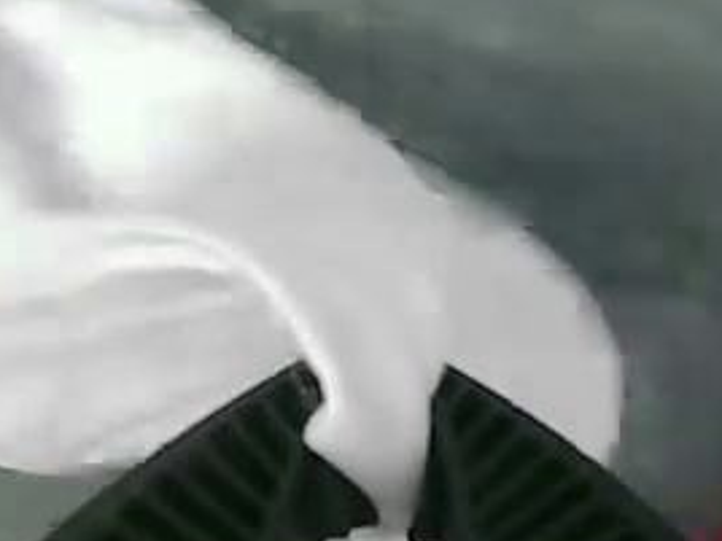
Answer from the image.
> For point (x=699, y=399) and point (x=408, y=434), how much farther from the camera is the first?
approx. 7.5in
> how far point (x=189, y=507) from point (x=532, y=485)
approx. 1.2in
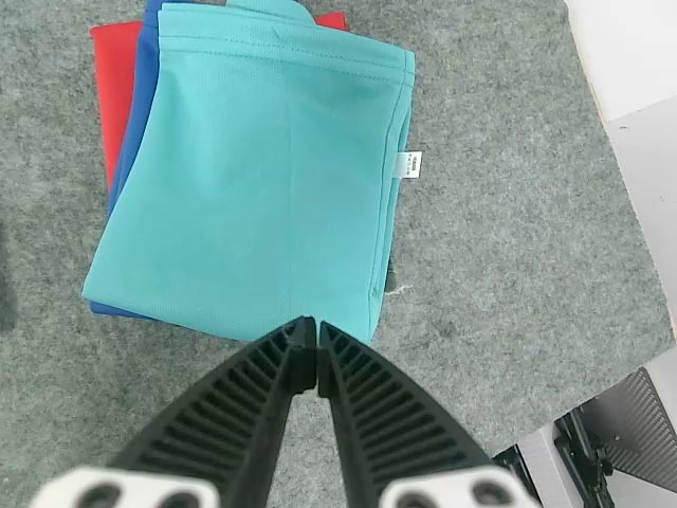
> For the teal shirt seen at (x=263, y=168) and point (x=196, y=404), how much farther from the camera is the first?
approx. 5.8in
> how far point (x=148, y=241) from the teal shirt seen at (x=263, y=168)
approx. 2.6in
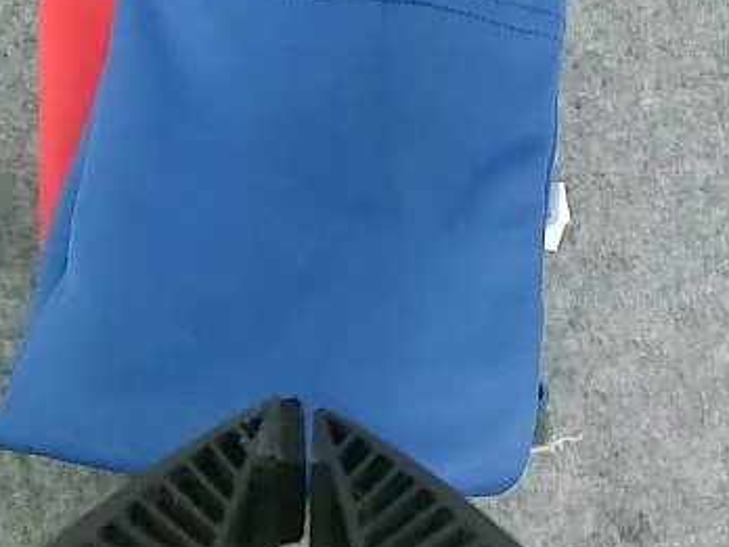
> For point (x=306, y=193) and point (x=189, y=541), how much farther from the camera is the first?
approx. 6.6in
> how far point (x=422, y=325) from the blue shirt seen at (x=306, y=172)
approx. 2.2in
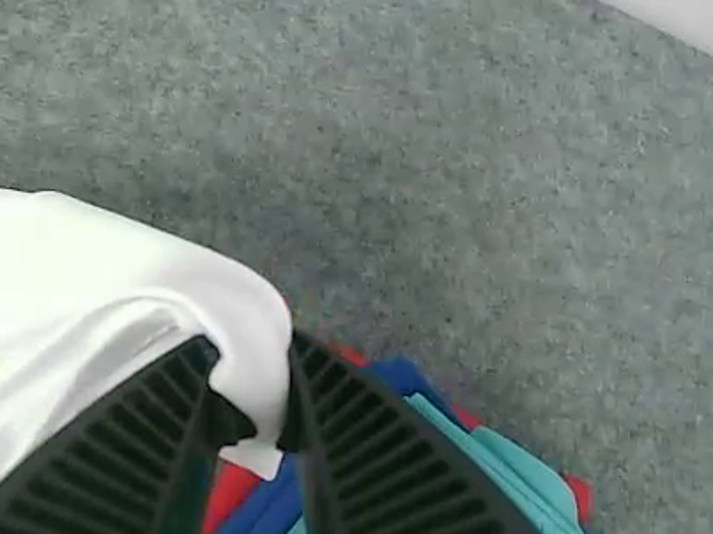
> For point (x=692, y=142) and point (x=363, y=190), how much farther from the camera is the first?
approx. 4.1in
> how far point (x=333, y=526) from point (x=363, y=190)
approx. 11.7in
